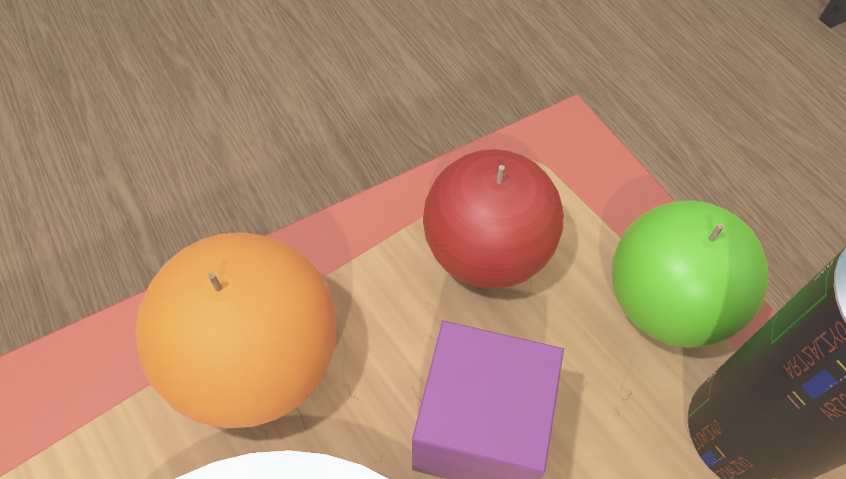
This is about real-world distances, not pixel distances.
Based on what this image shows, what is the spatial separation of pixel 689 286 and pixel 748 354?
4.0 cm

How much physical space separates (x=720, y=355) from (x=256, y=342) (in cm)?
21.1

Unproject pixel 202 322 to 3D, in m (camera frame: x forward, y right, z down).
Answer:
(0.254, -0.080, 0.030)

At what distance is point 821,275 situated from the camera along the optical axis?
21.1cm

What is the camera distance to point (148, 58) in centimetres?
135.0

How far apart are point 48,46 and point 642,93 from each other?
3.761ft

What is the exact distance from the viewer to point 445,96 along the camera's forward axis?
130.8 centimetres

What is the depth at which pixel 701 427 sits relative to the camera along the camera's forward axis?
0.289 m

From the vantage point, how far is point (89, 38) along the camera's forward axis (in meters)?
1.376

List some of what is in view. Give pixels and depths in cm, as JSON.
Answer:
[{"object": "block", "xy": [487, 406], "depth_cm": 26.2}]

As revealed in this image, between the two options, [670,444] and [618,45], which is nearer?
[670,444]

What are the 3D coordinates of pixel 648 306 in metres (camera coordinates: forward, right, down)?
(0.295, 0.095, 0.028)

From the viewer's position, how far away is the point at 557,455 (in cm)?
30.1

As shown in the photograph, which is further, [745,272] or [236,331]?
[745,272]

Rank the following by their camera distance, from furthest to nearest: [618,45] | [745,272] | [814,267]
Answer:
[618,45] > [814,267] > [745,272]

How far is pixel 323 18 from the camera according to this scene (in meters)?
1.411

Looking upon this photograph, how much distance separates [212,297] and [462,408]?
0.101 meters

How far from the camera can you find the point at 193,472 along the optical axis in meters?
0.274
